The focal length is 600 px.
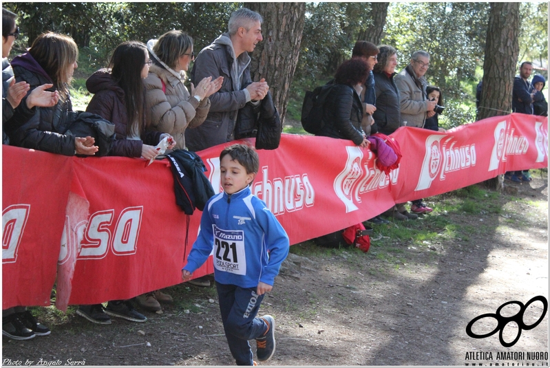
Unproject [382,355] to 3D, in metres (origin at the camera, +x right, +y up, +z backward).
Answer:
(0.84, -1.34, -4.67)

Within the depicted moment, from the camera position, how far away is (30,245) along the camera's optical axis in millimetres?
4020

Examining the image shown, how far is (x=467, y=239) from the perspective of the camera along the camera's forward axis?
8555mm

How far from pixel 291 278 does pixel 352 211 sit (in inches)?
68.8

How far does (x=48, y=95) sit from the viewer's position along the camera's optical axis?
3.88 m

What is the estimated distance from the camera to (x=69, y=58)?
420 cm

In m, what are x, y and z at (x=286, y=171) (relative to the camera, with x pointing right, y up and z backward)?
(0.13, 0.13, -6.52)

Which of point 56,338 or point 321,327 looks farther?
point 321,327

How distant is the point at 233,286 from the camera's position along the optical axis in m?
3.96

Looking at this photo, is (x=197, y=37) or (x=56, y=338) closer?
(x=56, y=338)

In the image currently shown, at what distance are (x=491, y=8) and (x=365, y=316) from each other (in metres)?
9.01

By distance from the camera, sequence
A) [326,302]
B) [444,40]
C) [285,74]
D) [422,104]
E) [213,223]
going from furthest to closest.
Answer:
[444,40] > [422,104] > [285,74] > [326,302] > [213,223]

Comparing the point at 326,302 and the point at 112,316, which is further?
the point at 326,302

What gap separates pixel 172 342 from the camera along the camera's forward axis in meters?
4.46

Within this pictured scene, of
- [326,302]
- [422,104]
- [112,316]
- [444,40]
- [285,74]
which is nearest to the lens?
[112,316]

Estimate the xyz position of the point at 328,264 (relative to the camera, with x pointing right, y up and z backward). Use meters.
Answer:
(0.60, -0.92, -6.82)

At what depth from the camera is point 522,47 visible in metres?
43.5

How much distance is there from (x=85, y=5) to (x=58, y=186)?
19.3 feet

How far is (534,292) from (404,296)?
1.54 m

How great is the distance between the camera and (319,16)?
12859 mm

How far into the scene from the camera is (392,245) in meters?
7.95

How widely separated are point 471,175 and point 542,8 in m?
25.4

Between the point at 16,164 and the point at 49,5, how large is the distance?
5396 millimetres
